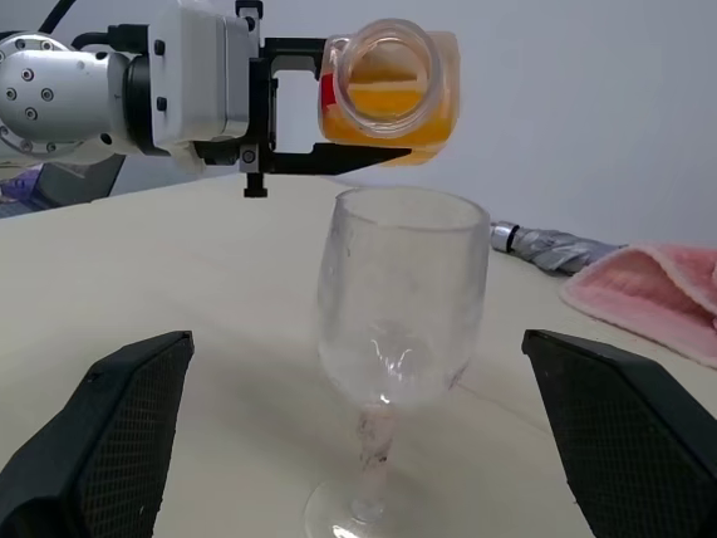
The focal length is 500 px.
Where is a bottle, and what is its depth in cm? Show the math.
Position in the image: (392, 73)
Edges: (320, 91), (458, 91)
Apparent size = 458 - 320 = 138 px
Actual size ≈ 6.0 cm
Depth = focal length · actual size / apparent size = 500 · 6.0 / 138 = 21.7 cm
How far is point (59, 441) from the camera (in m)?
0.063
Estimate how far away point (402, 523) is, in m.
0.265
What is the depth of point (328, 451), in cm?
30.9
